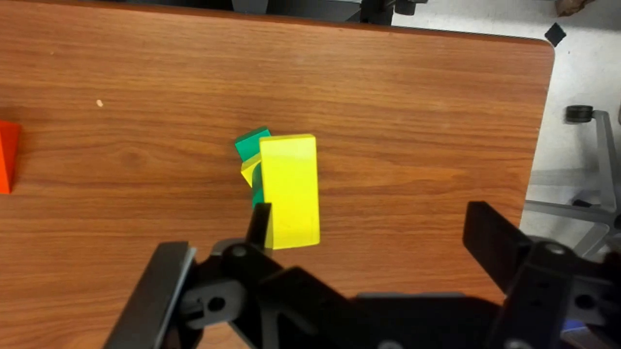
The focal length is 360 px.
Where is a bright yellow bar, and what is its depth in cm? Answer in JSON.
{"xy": [287, 150], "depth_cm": 16.5}
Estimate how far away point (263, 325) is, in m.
0.097
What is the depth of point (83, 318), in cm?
32.5
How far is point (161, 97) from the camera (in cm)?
28.6
